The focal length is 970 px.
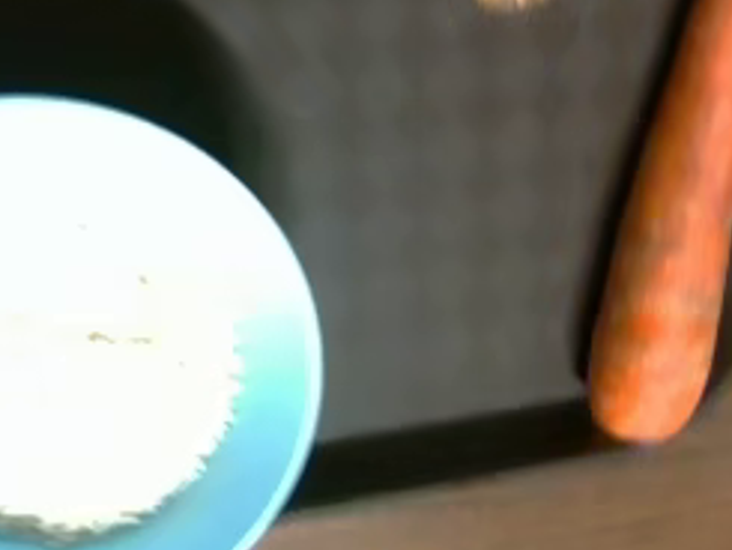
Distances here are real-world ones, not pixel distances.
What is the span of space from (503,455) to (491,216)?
0.215 feet

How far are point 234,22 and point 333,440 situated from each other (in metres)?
0.114

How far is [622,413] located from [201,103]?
0.135 meters

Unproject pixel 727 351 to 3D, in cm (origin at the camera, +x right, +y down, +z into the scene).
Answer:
(9.5, 2.1, 28.6)

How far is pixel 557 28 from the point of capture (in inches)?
9.96

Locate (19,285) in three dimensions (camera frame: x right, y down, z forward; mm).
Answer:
(-78, 2, 208)

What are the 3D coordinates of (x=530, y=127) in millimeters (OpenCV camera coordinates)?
(40, -37, 259)

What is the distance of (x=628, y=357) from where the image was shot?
264 millimetres

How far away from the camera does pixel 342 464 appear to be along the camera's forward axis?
0.863 ft

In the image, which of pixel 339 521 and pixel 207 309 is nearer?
pixel 207 309

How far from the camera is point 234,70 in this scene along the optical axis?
0.226 metres

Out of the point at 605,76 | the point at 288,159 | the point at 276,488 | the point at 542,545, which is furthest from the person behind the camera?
the point at 542,545

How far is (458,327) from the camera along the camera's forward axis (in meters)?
0.271

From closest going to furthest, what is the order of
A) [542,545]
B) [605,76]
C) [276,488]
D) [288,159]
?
[276,488] → [288,159] → [605,76] → [542,545]

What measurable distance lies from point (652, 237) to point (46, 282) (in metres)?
0.150

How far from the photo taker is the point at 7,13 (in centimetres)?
20.3

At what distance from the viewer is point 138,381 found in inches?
8.63

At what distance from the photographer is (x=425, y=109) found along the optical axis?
0.810 ft

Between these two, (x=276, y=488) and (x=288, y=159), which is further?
(x=288, y=159)

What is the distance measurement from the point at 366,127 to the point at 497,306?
64mm

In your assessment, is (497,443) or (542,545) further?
(542,545)

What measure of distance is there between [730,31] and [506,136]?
55 millimetres

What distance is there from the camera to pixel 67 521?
22.3cm
